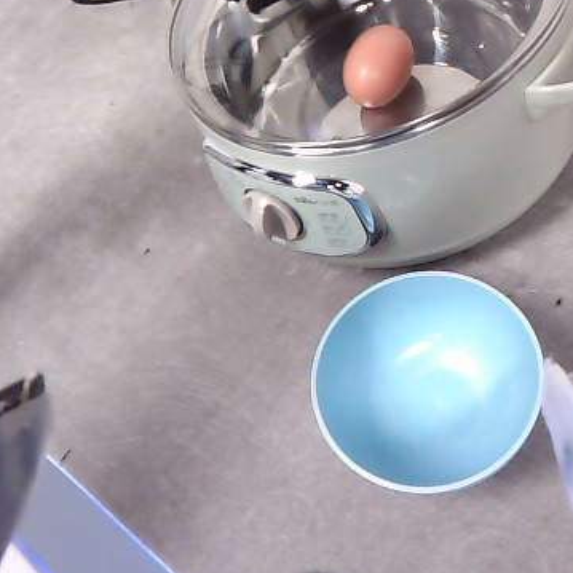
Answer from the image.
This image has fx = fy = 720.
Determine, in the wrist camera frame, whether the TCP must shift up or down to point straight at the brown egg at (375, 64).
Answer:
The gripper should go up.
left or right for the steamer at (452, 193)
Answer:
Right.
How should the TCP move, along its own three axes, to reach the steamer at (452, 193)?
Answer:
It's 8 cm right, 4 cm down and 26 cm forward.
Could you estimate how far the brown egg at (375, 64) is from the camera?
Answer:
Looks like 45 cm.
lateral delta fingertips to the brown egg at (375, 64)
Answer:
Should be 5 cm right.
